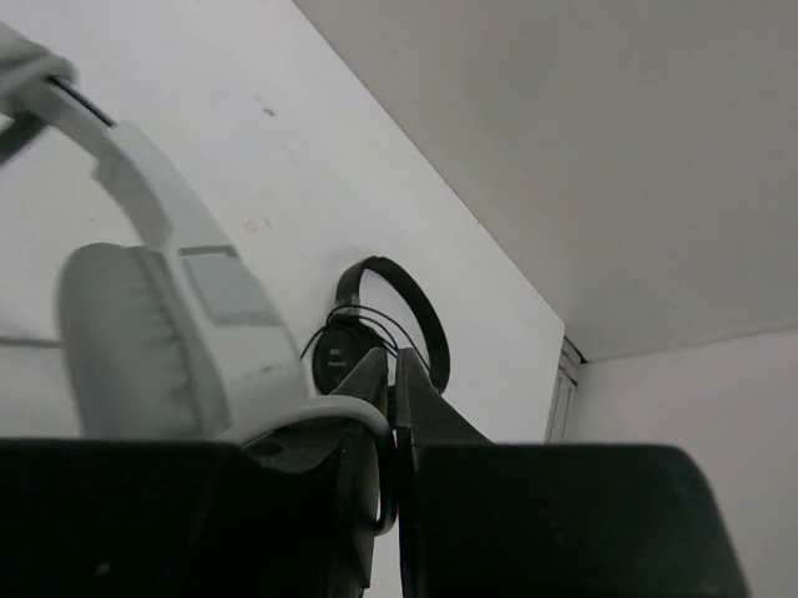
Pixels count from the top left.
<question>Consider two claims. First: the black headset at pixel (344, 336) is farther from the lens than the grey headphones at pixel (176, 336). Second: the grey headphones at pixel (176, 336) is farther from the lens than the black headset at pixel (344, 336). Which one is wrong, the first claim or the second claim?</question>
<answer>The second claim</answer>
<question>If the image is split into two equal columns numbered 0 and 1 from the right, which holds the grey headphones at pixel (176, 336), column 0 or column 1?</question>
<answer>Column 1</answer>
